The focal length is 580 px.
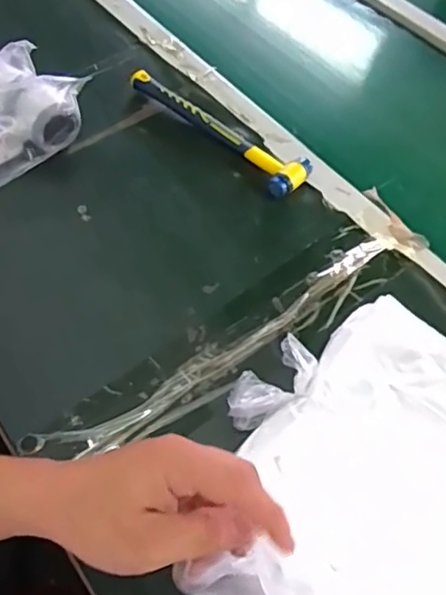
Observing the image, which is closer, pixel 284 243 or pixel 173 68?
pixel 284 243

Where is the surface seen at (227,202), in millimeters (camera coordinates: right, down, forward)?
(3, -103, 622)

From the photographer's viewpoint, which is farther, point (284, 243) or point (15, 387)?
point (284, 243)

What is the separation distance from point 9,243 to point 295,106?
0.469m

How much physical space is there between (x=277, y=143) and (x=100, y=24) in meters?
0.319

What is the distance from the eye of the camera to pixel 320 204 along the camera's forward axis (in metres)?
0.636

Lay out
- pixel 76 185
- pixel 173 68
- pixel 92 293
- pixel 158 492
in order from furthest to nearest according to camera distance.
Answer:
pixel 173 68
pixel 76 185
pixel 92 293
pixel 158 492

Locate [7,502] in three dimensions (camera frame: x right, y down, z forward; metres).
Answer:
(-0.120, 0.113, 0.315)

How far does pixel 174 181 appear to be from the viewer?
62.9cm

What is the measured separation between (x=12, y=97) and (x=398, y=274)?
0.425 metres

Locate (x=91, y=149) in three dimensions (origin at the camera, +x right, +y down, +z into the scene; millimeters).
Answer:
(-153, -171, 641)

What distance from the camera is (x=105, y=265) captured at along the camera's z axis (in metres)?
0.568

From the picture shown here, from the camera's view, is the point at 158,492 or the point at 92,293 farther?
the point at 92,293

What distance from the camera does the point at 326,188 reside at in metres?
0.645

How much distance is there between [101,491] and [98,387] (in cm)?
18.9

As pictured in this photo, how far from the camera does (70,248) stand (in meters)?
0.572

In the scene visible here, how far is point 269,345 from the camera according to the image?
52.8cm

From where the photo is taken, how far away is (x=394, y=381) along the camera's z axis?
470 millimetres

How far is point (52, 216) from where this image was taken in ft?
1.929

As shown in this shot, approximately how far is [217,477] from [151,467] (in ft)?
0.119

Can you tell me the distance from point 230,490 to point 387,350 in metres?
0.224

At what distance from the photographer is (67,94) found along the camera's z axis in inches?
23.29

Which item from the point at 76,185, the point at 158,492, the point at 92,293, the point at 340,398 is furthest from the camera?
the point at 76,185
